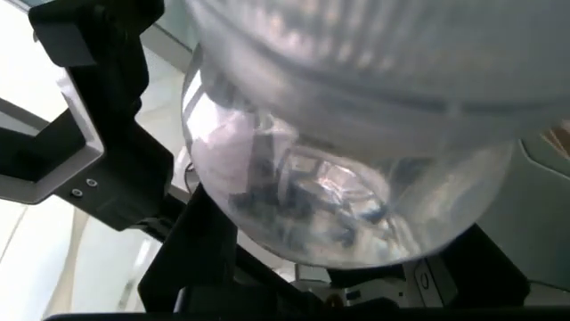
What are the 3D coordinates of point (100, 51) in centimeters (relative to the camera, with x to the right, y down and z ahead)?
(-9.3, -5.5, 14.7)

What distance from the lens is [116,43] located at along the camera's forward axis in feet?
0.519

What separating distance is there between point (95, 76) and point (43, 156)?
0.098 metres

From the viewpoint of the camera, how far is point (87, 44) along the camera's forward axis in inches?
5.44

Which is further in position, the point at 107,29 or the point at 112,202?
the point at 112,202

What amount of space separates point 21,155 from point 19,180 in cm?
1.9

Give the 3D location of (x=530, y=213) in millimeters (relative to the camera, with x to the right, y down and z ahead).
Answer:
(945, 208, 1097)

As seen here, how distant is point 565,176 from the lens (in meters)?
1.083

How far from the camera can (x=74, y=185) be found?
0.735 ft

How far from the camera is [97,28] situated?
0.143 metres

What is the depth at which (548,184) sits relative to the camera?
1.107 metres

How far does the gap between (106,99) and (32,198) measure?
0.109 m

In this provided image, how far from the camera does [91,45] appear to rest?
141mm

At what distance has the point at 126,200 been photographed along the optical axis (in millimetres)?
242

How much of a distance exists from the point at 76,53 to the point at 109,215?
0.161 metres

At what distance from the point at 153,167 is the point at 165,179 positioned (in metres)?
0.016

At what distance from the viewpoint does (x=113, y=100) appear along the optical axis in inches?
7.50

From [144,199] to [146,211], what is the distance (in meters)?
0.015

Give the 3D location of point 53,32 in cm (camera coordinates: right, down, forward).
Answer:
(-10.6, -5.8, 13.3)
